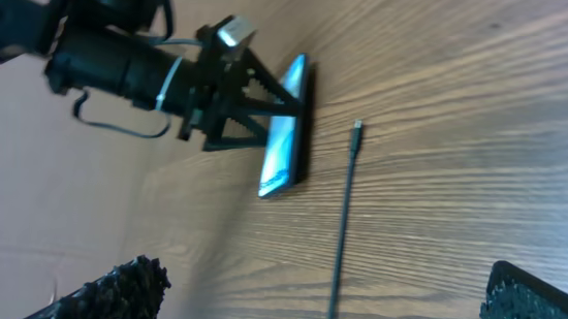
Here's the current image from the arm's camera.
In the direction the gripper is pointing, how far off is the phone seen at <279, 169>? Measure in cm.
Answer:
around 22.1 cm
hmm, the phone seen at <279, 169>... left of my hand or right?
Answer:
left
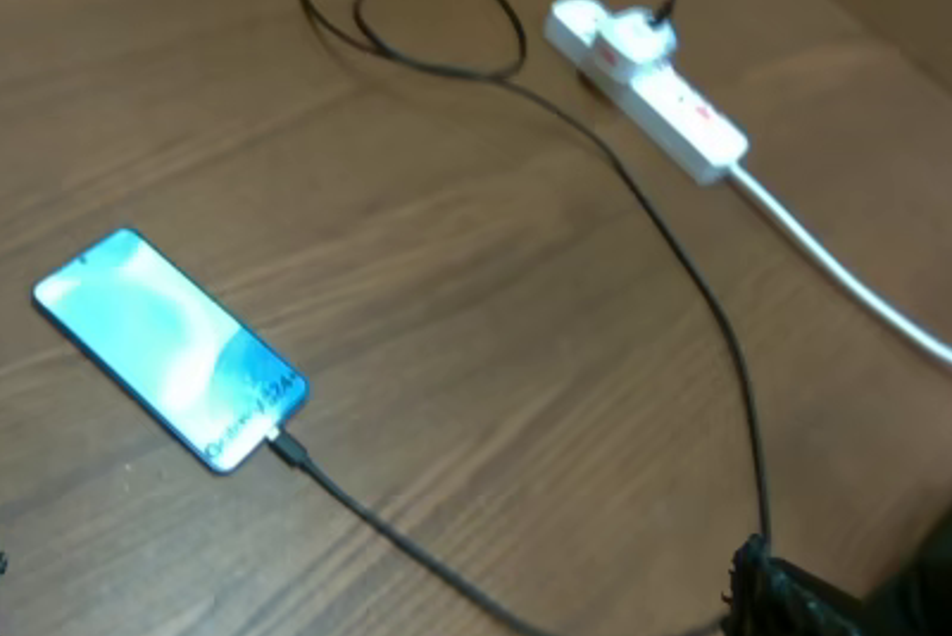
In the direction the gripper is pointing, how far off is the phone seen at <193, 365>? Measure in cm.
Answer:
around 31.2 cm
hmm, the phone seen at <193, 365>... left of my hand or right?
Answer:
left
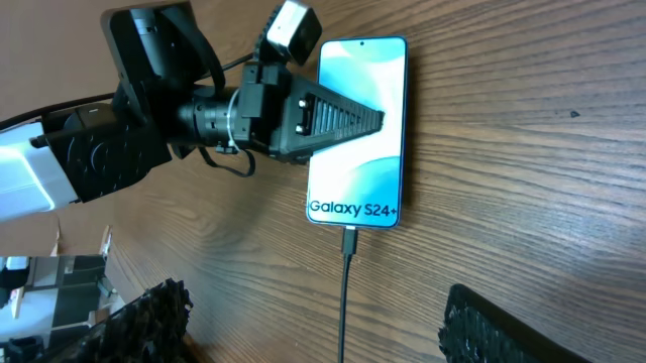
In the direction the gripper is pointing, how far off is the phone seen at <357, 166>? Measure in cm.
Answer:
around 16.9 cm
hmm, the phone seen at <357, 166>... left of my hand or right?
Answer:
right
